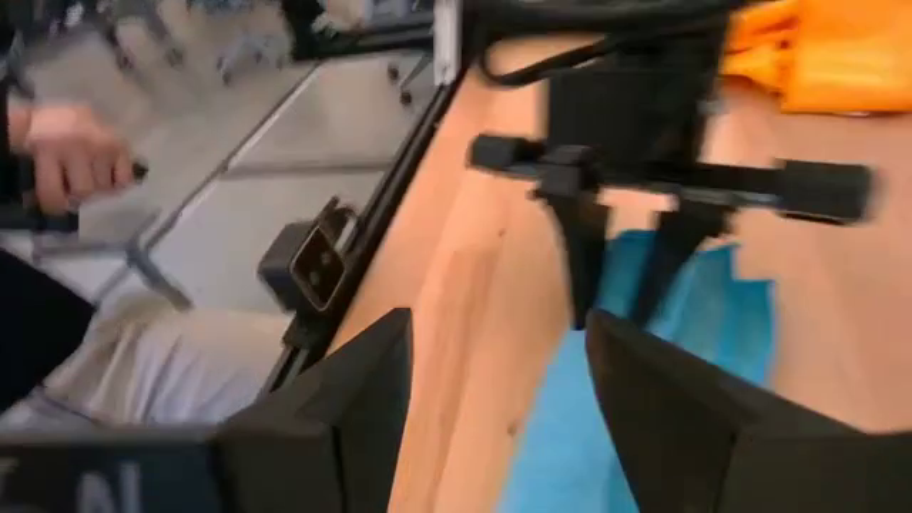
[request] How far do I shift left or right to line up with the teal blue microfiber towel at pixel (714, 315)?
[reply] Just about 130 mm right.
[request] How far ahead of the fingertips is the teal blue microfiber towel, measured along the gripper's pointing direction?
[reply] 125 mm ahead.
